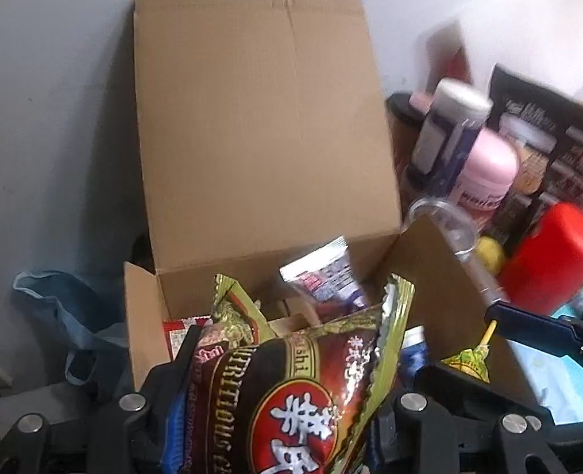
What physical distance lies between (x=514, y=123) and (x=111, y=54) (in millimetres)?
471

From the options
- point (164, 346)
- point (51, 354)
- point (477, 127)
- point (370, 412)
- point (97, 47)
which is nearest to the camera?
point (370, 412)

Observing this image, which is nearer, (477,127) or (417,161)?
(477,127)

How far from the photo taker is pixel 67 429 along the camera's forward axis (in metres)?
0.063

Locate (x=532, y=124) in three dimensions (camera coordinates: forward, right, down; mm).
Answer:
(363, 313, -144)

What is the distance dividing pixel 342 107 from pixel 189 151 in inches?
5.52

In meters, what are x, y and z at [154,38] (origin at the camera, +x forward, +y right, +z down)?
(0.244, -0.110, -0.166)

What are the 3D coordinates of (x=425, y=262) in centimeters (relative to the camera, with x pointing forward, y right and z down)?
(31.2, 12.5, 2.3)

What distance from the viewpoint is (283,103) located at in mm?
284

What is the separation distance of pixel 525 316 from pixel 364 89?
0.798ft

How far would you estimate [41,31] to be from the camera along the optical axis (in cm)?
22.2

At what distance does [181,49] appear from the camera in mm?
253

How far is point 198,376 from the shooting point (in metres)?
0.081

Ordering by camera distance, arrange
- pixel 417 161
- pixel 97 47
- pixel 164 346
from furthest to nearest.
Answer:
pixel 417 161, pixel 97 47, pixel 164 346

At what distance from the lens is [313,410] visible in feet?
0.214

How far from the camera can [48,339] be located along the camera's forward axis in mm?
533

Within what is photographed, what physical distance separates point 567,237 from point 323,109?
0.299 meters

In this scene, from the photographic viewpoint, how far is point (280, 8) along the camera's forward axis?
0.910 ft

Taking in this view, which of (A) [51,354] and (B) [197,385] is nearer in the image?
(B) [197,385]

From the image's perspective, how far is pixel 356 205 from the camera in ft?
1.027

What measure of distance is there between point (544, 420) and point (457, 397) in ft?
0.111

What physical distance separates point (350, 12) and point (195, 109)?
18.8 cm
